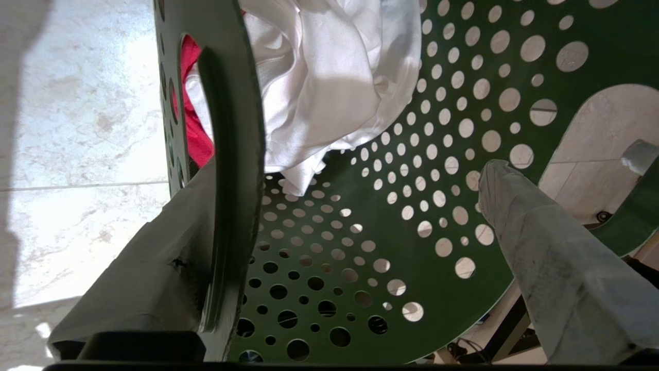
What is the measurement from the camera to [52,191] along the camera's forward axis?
0.408 meters

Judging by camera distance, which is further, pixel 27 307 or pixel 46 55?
pixel 27 307

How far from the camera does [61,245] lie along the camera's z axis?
446 millimetres

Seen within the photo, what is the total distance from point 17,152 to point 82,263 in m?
0.177

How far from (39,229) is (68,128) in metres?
0.148

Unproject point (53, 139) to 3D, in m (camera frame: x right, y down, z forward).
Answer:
(-0.314, -0.057, 0.379)

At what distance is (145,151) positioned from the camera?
1.406ft

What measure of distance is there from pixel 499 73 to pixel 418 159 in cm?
10.8

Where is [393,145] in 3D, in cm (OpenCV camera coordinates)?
(6.9, -4.8, 36.5)

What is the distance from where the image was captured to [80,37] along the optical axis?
0.341 metres

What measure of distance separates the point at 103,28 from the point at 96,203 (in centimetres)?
22.0

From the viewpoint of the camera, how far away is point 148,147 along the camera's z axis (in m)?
0.427

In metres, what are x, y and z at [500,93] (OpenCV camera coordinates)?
(0.130, -0.072, 0.252)

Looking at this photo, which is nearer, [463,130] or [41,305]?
[463,130]

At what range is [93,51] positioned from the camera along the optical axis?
352 millimetres

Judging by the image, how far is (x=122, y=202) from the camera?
17.75 inches

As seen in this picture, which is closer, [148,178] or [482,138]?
[482,138]

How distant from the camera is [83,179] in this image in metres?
0.415

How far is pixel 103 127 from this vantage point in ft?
1.291

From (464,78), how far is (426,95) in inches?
1.82

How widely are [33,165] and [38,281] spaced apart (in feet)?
0.596
